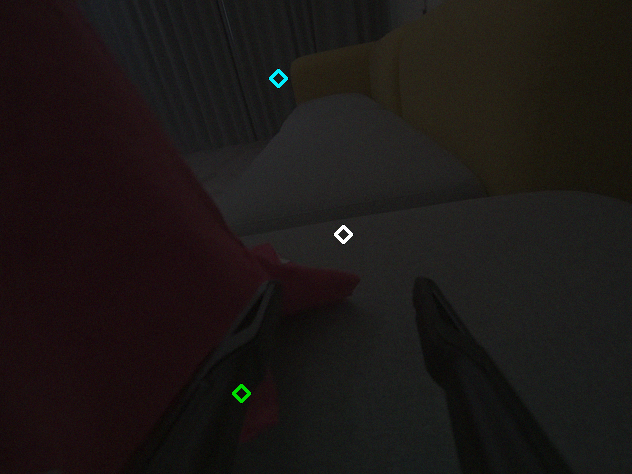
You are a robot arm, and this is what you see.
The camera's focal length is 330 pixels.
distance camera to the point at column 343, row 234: 0.386 m
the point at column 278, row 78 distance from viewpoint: 3.451 m
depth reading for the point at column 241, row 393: 0.074 m
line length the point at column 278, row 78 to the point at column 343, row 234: 3.479 m
